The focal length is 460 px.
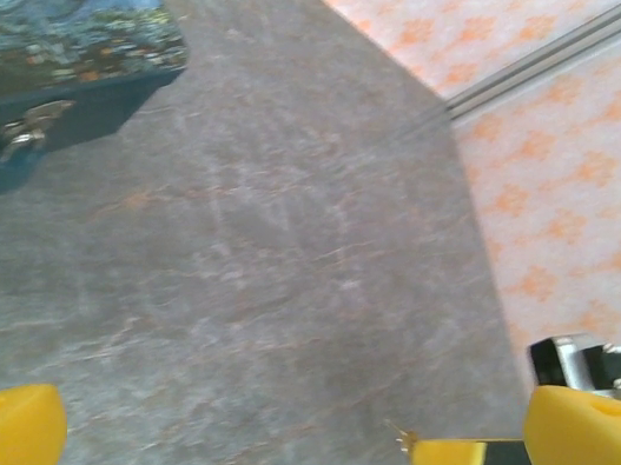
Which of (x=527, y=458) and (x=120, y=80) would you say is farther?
(x=527, y=458)

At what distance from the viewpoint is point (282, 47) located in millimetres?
462

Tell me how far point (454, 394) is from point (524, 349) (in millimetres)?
291

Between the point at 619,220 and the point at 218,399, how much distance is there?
2.094 ft

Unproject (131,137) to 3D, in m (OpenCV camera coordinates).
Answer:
(-0.113, -0.060, 0.287)

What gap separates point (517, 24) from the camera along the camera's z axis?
0.708 meters

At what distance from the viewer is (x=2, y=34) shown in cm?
16.7

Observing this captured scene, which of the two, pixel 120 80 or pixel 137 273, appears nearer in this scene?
pixel 120 80

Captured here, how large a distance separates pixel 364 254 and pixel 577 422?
0.363m

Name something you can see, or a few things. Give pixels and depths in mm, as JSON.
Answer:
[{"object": "padlock", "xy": [11, 166], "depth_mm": 202}]

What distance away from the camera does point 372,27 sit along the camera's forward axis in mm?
660

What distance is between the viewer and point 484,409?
521 mm

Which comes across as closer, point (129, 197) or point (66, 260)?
point (66, 260)

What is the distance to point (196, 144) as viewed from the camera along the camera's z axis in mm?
327

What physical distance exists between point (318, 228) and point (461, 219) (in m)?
0.334

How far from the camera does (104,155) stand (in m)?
0.268

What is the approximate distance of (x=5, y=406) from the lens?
0.077m

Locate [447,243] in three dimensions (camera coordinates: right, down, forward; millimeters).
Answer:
(173, 14, 598)
